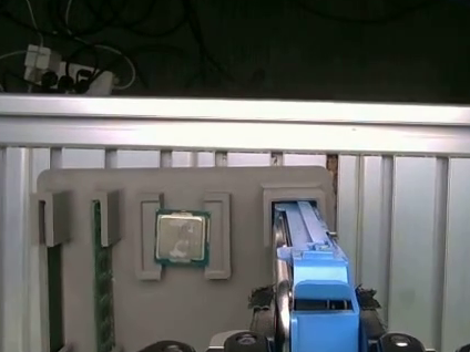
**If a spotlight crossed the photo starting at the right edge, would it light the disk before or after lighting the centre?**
Before.

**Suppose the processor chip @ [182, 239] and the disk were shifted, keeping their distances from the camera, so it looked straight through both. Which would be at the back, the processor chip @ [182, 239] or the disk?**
The processor chip.

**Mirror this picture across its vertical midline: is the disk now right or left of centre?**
Left.

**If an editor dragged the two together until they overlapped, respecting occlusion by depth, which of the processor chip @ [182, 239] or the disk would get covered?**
The processor chip.

